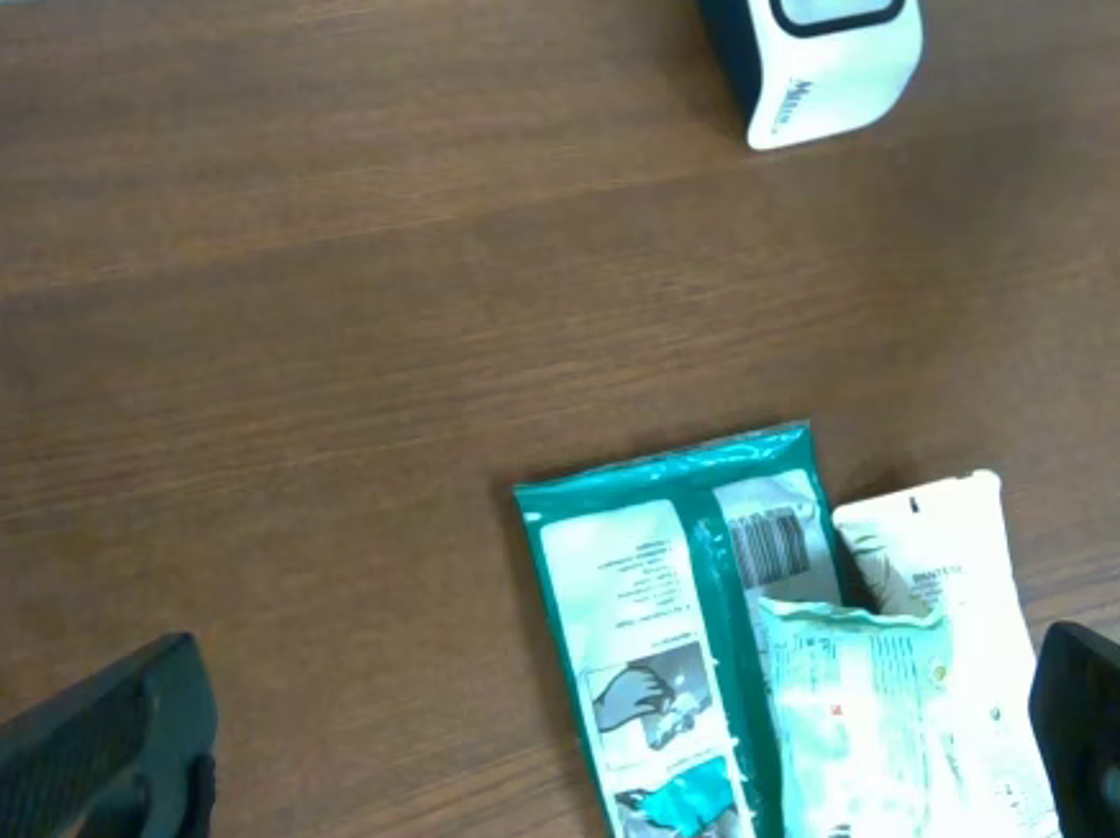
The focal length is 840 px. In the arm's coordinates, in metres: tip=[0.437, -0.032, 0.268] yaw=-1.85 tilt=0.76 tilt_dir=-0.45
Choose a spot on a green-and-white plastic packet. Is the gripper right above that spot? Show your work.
Green-and-white plastic packet: pixel (680, 534)
Spot straight below the gripper: (519, 639)
Error right in the picture ≈ 0.066 m
Error up in the picture ≈ 0.045 m
Picture right, in the arm's axes = (cos(yaw), sin(yaw)) = (cos(-1.85), sin(-1.85)) = (-0.276, -0.961)
Picture up, in the arm's axes = (-sin(yaw), cos(yaw)) = (0.961, -0.276)
Move = error right · picture right + error up · picture up = 0.066 · (-0.276, -0.961) + 0.045 · (0.961, -0.276) = (0.025, -0.076) m
Goal = tip + move = (0.437, -0.032) + (0.025, -0.076) = (0.462, -0.108) m
Length of the move = √(0.025² + (-0.076)²) = 0.080 m
Lined up (within 0.02 m)? 0.080 ≥ 0.02, so no
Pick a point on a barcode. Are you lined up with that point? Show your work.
Barcode: pixel (770, 544)
Spot straight below the gripper: (519, 639)
Error right in the picture ≈ 0.108 m
Error up in the picture ≈ 0.043 m
Picture right, in the arm's axes = (cos(yaw), sin(yaw)) = (cos(-1.85), sin(-1.85)) = (-0.276, -0.961)
Picture up, in the arm's axes = (-sin(yaw), cos(yaw)) = (0.961, -0.276)
Move = error right · picture right + error up · picture up = 0.108 · (-0.276, -0.961) + 0.043 · (0.961, -0.276) = (0.012, -0.116) m
Goal = tip + move = (0.437, -0.032) + (0.012, -0.116) = (0.449, -0.148) m
Length of the move = √(0.012² + (-0.116)²) = 0.117 m
Lined up (within 0.02 m)? 0.117 ≥ 0.02, so no
